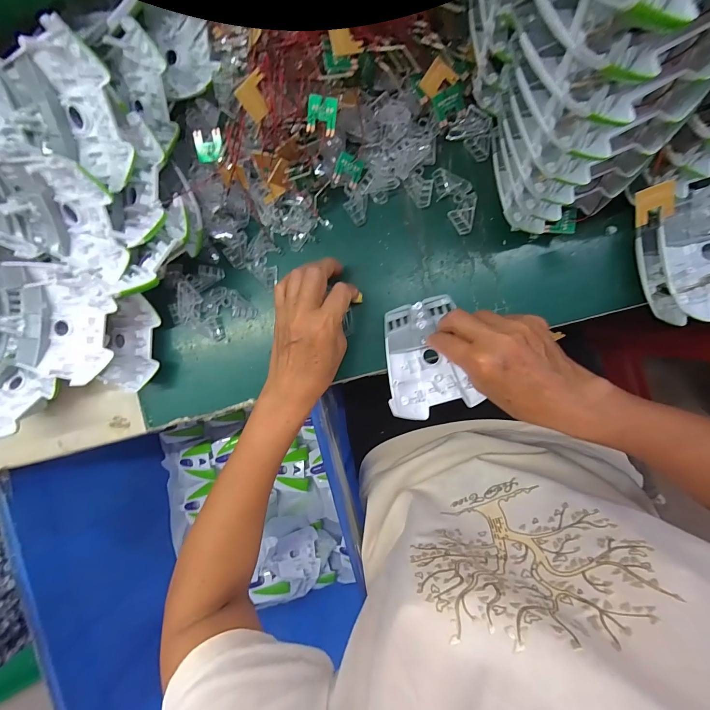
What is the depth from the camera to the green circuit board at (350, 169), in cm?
32.3
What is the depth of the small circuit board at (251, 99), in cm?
26.5
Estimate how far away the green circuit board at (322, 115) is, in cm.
27.8
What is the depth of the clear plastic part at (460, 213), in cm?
33.3
